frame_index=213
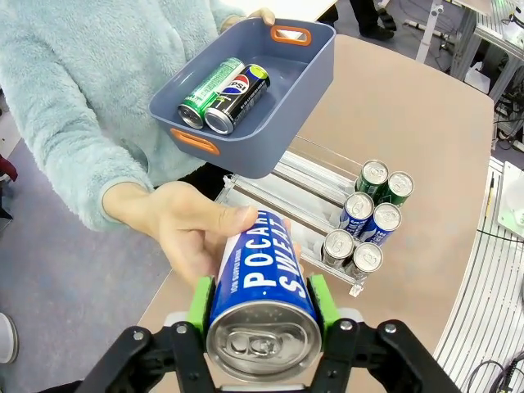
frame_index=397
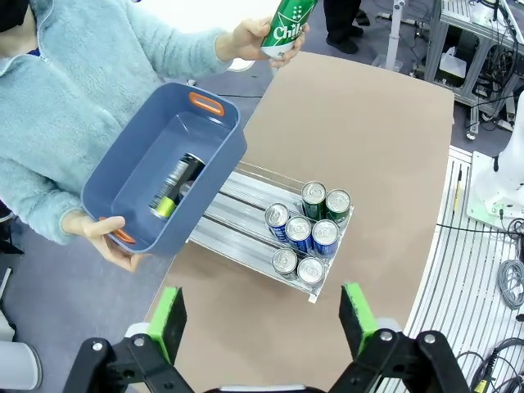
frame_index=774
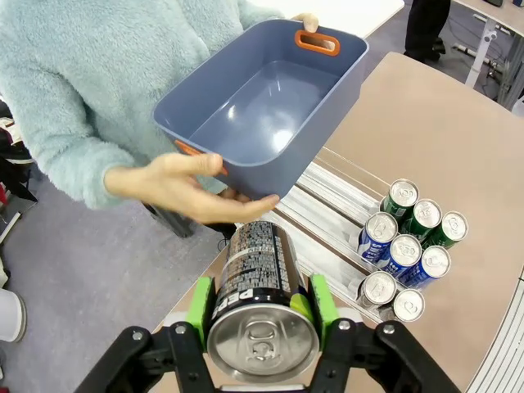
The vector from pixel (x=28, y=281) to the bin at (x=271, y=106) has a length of 88.8 inches.
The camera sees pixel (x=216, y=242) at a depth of 63.2 inches.
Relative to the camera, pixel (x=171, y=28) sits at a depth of 15.4 inches.
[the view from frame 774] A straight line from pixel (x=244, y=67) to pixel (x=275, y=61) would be 2.9 inches long.
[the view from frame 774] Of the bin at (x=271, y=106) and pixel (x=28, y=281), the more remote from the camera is pixel (x=28, y=281).
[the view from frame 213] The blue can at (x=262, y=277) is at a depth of 4.8 inches.
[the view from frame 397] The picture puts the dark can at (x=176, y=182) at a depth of 20.3 inches.
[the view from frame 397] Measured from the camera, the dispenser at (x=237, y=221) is 29.5 inches away.
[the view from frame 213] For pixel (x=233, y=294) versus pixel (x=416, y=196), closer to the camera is pixel (x=233, y=294).
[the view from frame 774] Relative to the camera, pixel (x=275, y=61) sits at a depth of 20.3 inches.
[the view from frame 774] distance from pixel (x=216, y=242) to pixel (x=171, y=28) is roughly 52.1 inches
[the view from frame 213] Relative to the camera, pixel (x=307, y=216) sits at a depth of 25.2 inches.
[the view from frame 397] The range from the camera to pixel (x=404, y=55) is 80.1 inches.
